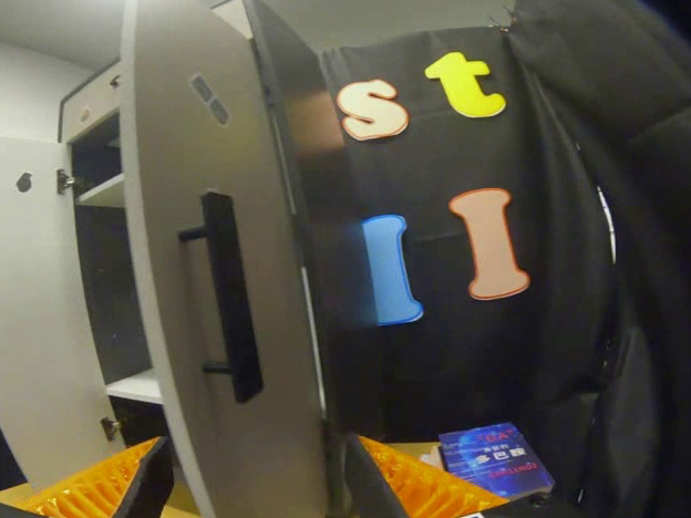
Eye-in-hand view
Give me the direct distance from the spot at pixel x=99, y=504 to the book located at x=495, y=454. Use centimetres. 65.4 cm
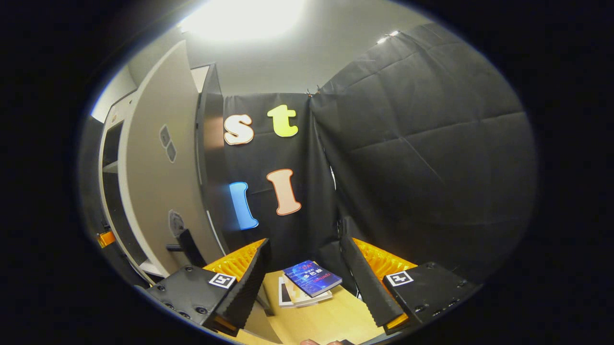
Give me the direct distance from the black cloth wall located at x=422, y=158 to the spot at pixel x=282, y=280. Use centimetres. 85.4 cm
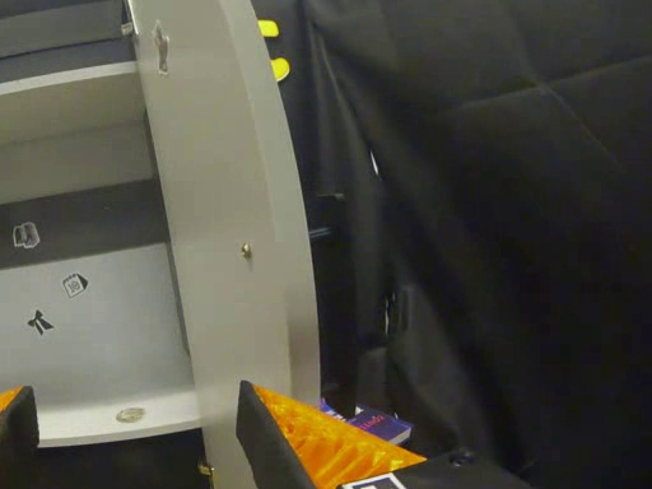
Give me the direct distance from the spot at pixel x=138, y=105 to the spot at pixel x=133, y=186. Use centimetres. 17.4 cm
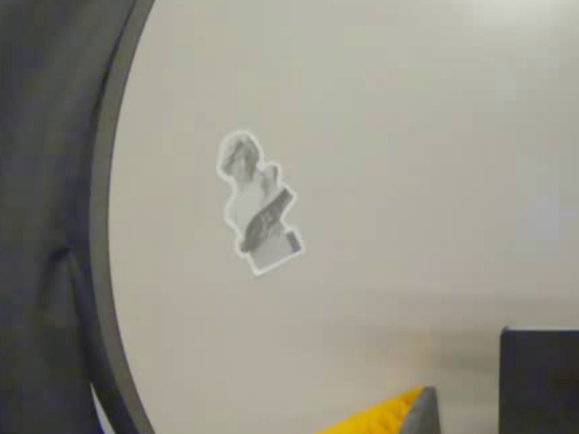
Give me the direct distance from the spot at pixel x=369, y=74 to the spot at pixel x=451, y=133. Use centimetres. 4.6 cm
